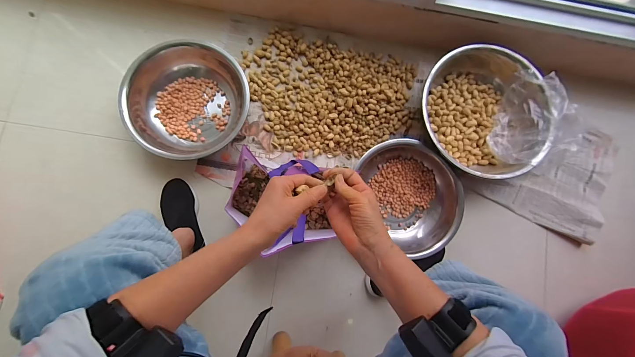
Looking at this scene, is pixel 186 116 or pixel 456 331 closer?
pixel 456 331

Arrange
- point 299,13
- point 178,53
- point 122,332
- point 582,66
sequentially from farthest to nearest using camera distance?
point 582,66, point 299,13, point 178,53, point 122,332

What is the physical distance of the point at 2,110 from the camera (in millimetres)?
785

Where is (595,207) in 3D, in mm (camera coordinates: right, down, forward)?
(871, 92, 877)

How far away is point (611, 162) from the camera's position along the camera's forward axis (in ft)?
3.028

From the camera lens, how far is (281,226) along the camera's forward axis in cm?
33.2

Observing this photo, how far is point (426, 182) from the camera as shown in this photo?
835 millimetres

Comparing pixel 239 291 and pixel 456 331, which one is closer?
pixel 456 331

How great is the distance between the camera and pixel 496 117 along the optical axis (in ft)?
2.819

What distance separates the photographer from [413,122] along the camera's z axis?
2.835 feet

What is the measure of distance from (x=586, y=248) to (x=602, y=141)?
36.3 cm

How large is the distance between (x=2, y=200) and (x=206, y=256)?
0.887 meters

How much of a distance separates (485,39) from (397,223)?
63.2 cm

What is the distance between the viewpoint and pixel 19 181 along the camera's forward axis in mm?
791

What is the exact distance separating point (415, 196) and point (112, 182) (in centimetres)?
85.2

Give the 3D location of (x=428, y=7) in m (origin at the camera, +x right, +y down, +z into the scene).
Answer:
(0.297, -0.458, 0.750)

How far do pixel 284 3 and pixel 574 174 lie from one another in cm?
105.9

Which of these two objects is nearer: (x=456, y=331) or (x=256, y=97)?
(x=456, y=331)

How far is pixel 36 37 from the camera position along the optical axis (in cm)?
86.9

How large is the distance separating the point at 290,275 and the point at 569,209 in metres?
0.871

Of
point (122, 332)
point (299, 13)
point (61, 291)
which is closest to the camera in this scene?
point (122, 332)

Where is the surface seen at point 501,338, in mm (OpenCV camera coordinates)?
(204, 177, 310)

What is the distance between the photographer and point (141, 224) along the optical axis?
50.4 centimetres
